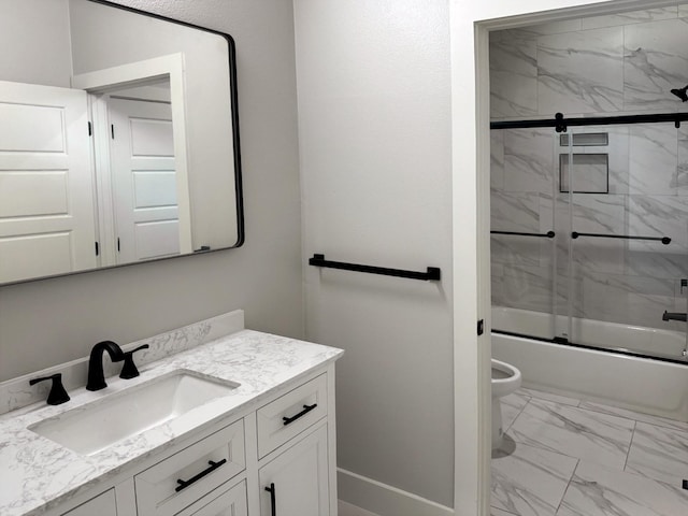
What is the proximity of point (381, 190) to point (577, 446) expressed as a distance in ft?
5.71

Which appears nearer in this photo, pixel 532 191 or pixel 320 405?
pixel 320 405

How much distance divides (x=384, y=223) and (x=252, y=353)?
71cm

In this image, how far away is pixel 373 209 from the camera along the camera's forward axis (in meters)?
2.27

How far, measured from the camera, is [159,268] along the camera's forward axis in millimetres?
1915

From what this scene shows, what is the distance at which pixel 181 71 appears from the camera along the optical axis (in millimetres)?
1929

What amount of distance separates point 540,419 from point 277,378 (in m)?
2.13

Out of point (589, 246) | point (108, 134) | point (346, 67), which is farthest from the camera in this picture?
point (589, 246)

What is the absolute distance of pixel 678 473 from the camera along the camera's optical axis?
8.80 ft

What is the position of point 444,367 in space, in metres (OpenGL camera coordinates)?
(0.37, -0.40, -2.16)

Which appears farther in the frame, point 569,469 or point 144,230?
point 569,469

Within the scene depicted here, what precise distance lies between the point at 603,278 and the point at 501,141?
116cm

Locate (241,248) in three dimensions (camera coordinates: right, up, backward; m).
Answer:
(-0.39, 0.03, -2.21)

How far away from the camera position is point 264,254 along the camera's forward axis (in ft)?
7.63

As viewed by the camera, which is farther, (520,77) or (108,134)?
(520,77)

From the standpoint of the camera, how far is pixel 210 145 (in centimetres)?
203

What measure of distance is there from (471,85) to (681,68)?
2.22m

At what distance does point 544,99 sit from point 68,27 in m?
3.15

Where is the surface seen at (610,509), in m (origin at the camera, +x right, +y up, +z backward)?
(1.10, -1.03, -2.43)

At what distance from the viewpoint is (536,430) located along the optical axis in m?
3.14

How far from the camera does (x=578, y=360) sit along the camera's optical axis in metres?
3.50

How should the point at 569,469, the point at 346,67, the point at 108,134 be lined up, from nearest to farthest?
the point at 108,134, the point at 346,67, the point at 569,469

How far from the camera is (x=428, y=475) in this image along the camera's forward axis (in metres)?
2.26
